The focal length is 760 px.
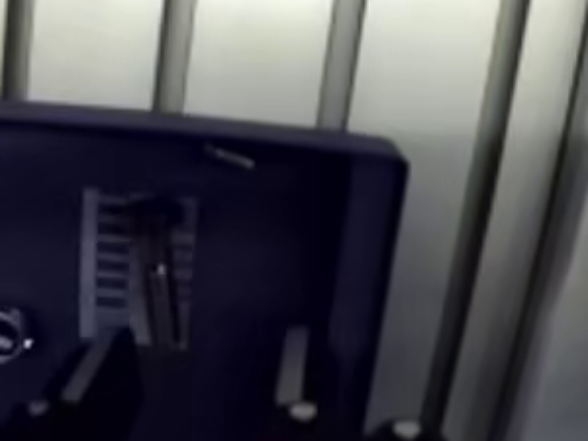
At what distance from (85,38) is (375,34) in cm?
8.7

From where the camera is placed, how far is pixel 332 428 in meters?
0.127

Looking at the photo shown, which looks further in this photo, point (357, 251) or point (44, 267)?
point (44, 267)

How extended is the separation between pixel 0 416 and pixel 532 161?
0.659 ft

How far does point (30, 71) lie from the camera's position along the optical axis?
219 mm

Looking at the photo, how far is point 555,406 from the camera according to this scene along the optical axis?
24.2 cm

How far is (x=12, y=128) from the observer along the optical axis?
218mm

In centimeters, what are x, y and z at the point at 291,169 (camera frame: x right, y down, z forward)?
(-0.1, -1.5, 22.3)

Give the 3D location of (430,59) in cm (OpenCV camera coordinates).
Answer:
(4.1, -4.9, 22.1)

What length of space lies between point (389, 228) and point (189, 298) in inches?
2.71

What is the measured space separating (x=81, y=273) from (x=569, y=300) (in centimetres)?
15.7

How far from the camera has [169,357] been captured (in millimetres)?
239

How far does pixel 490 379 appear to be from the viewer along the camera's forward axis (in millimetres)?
253

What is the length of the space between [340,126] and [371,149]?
0.034 meters

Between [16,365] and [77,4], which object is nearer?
[77,4]

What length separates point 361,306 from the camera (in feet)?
0.697

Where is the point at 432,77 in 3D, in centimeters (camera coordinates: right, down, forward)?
(4.1, -4.4, 22.3)

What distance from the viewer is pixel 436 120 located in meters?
0.226

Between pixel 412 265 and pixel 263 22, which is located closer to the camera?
pixel 263 22

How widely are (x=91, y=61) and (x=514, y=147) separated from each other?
0.134 metres

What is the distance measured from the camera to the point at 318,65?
0.221 meters
